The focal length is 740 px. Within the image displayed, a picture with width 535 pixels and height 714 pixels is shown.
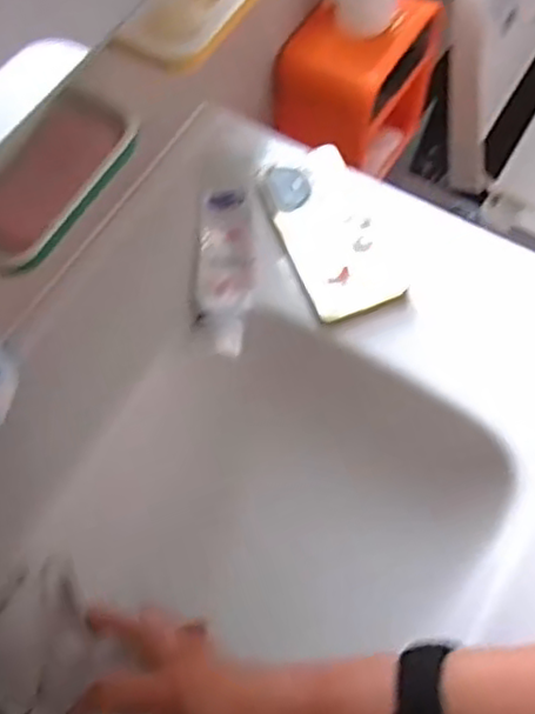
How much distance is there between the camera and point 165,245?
628 millimetres

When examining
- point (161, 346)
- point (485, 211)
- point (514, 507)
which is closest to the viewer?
point (514, 507)

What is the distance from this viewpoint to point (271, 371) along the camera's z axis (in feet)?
2.025

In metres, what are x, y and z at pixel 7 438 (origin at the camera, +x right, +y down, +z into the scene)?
(-0.198, 0.061, 0.564)

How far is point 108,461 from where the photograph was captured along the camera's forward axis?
598 millimetres

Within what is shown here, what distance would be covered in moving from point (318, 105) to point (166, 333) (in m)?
0.339

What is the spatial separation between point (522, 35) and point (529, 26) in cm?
1.8

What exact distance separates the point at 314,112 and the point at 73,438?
440 millimetres

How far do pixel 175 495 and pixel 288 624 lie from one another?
0.443 ft

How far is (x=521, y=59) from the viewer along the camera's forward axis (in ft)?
3.740

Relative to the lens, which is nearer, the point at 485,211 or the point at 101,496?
the point at 101,496

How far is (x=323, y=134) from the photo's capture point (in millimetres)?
799

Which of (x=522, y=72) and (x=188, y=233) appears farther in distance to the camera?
(x=522, y=72)

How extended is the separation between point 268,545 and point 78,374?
0.208m

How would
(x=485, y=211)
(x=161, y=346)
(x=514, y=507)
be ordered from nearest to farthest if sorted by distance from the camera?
(x=514, y=507)
(x=161, y=346)
(x=485, y=211)

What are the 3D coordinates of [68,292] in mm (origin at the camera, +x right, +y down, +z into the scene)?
(-166, -54, 609)

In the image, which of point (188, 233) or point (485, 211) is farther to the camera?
point (485, 211)

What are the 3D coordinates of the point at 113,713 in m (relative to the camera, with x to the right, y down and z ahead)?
(-0.085, 0.194, 0.421)

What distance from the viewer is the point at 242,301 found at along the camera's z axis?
0.595 metres

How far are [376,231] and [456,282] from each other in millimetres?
79

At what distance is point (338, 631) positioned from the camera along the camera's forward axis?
0.608 meters

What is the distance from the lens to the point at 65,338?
1.950 feet

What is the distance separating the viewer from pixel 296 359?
0.614 m
